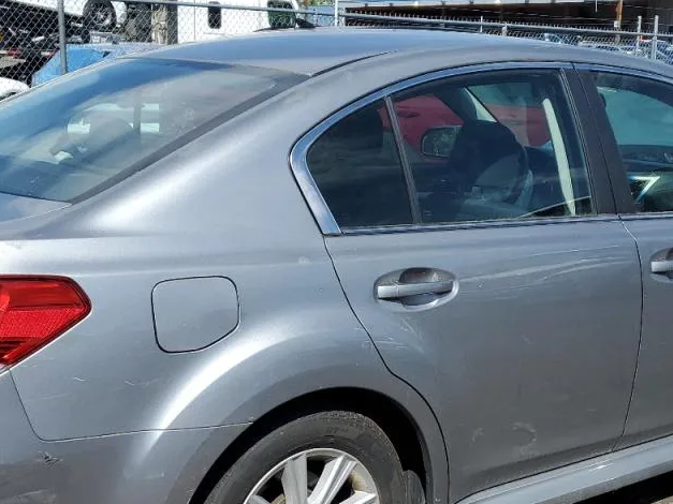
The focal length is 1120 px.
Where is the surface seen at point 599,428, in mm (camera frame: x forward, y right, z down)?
(3590, 853, 571)

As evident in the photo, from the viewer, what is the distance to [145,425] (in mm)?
2588

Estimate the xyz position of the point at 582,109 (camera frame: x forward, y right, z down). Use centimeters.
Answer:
(366, 79, -46)

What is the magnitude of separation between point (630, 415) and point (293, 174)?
1495 mm

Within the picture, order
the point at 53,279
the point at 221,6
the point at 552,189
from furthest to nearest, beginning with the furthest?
the point at 221,6 → the point at 552,189 → the point at 53,279

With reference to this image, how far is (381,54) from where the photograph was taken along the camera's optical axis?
11.0ft

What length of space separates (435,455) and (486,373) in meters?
0.28

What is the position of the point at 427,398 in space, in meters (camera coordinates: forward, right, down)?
(3.09, 0.25, 0.41)

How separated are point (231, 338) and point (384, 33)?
147cm

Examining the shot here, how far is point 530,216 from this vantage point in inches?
135

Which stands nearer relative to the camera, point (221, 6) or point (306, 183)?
point (306, 183)

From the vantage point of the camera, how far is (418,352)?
9.97ft

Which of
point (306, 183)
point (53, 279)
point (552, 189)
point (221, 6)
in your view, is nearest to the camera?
point (53, 279)

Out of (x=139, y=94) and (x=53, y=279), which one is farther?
(x=139, y=94)

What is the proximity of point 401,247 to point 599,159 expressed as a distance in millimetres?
919

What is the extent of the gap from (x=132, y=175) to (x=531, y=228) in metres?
1.24

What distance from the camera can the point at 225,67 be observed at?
11.3 feet

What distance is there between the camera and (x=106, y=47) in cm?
1346

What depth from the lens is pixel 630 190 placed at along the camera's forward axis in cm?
368

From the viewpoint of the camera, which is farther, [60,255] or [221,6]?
[221,6]

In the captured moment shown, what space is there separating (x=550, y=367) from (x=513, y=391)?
6.1 inches

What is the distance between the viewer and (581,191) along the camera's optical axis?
358cm

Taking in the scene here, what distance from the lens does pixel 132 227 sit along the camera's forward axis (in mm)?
2668
